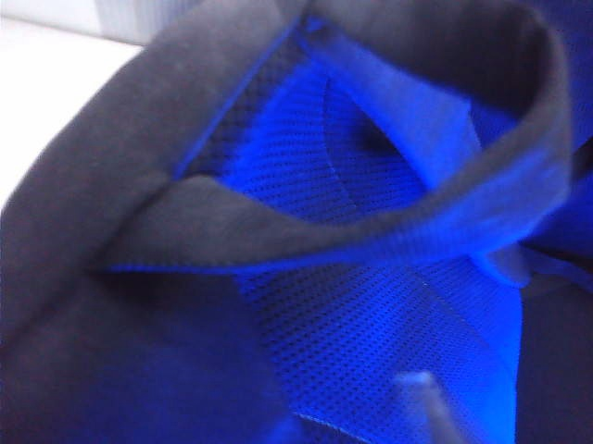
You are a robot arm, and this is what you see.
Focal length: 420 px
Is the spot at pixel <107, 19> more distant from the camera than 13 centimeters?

yes

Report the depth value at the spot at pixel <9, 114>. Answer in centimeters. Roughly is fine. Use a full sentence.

The camera is separated from the spot at pixel <9, 114> by 17 centimeters.

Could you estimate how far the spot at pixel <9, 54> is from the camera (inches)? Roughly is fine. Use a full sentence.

Seen from the camera, the spot at pixel <9, 54> lies at a depth of 7 inches.

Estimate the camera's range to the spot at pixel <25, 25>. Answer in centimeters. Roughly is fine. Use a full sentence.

The range from the camera to the spot at pixel <25, 25> is 19 centimeters.

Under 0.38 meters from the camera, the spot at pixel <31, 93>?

yes

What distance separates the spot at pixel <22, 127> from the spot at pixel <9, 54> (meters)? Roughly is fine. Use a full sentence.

The vector from the spot at pixel <22, 127> to the spot at pixel <9, 54> has a length of 0.04 meters.

